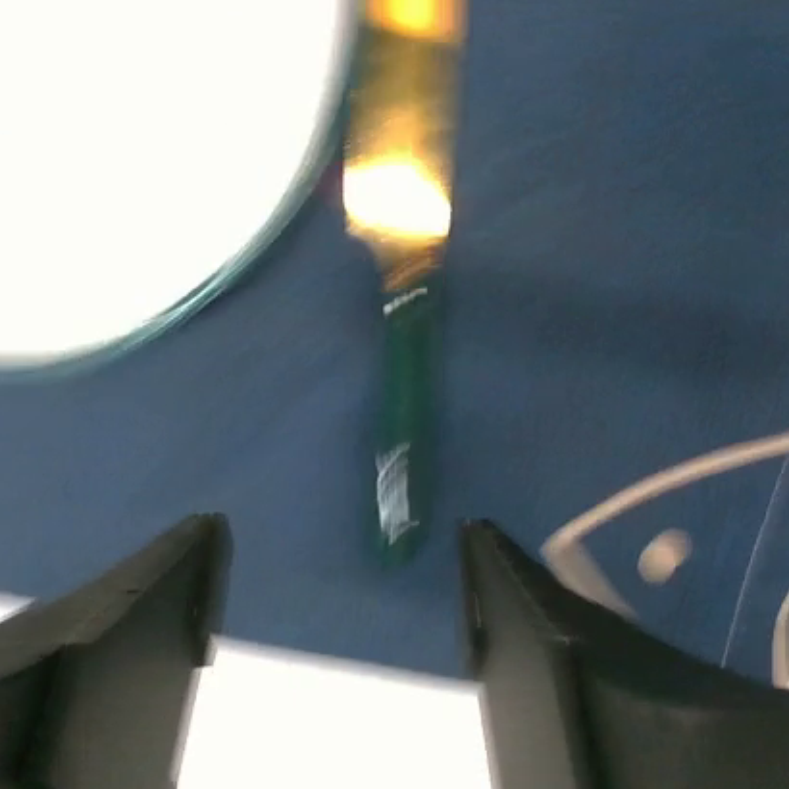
- Give the along-axis distance from the fingertip plane to the navy placemat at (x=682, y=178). In centimeters, please.
- 8.3 centimetres
- Left or right: where is the navy placemat relative to the jaws?
- right
